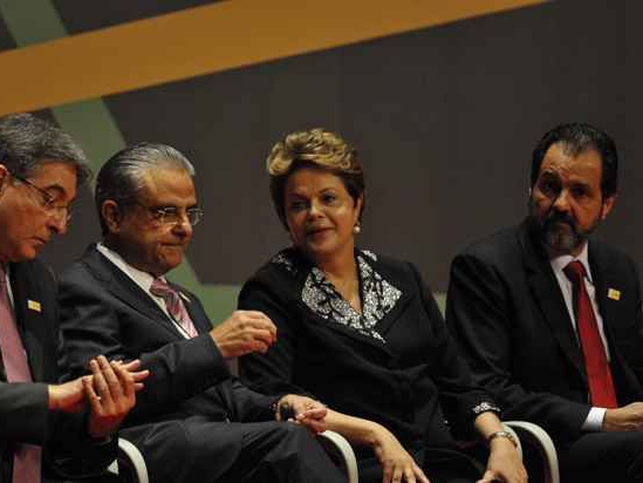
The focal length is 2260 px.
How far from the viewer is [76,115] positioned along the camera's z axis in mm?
10902

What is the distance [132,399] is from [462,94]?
15.2 feet

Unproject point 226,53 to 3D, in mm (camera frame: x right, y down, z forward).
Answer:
(-451, -893, 10717)

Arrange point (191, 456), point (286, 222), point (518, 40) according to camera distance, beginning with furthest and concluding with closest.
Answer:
point (518, 40) → point (286, 222) → point (191, 456)

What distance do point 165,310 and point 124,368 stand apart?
1.36m

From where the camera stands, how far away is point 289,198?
7.68 metres

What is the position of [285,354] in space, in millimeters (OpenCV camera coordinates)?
(-117, 364, 7265)

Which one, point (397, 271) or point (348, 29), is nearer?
point (397, 271)

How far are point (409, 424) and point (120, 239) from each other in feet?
3.68

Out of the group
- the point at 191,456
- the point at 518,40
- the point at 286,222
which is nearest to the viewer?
the point at 191,456

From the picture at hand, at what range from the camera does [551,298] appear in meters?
8.28

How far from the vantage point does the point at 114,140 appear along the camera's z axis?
35.7ft

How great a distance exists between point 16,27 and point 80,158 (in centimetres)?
479

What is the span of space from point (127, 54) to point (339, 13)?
1.09 meters

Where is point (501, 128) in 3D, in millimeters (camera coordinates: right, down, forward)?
(808, -506, 10104)

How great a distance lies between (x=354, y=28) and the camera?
34.2 ft

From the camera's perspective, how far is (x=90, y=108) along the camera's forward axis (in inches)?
429

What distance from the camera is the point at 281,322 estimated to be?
734cm

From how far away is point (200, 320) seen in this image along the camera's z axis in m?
7.51

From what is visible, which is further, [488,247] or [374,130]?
[374,130]

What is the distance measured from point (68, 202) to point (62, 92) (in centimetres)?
458

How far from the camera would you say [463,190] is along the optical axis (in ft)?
33.7

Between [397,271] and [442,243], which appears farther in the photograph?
[442,243]
